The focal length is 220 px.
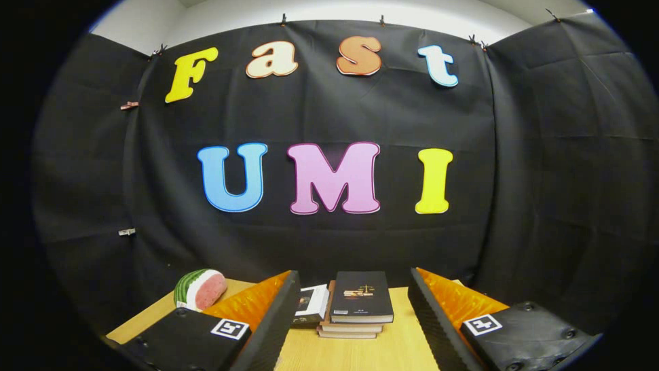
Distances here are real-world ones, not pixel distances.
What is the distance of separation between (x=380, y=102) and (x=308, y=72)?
336 millimetres

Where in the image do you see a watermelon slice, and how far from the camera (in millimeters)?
(200,289), 575 millimeters

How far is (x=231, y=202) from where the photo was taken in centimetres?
87.9

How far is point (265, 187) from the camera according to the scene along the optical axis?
0.871m

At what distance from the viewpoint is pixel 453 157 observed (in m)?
0.843

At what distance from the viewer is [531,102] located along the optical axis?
613mm

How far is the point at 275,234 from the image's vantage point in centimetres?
88.3

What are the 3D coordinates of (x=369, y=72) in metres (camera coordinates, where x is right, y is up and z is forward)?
(0.157, 0.554, 0.826)

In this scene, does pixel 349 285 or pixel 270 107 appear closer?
pixel 349 285

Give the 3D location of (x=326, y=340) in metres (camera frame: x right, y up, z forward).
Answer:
(-0.026, -0.486, 0.469)

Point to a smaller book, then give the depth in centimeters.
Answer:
(312, 304), 52.5 centimeters

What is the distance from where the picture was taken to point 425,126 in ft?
2.743

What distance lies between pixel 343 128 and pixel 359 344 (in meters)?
0.841

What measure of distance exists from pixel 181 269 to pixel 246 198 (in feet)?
1.942

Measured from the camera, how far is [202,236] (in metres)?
0.871

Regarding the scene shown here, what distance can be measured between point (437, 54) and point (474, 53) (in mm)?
278

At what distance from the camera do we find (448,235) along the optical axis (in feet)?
2.835
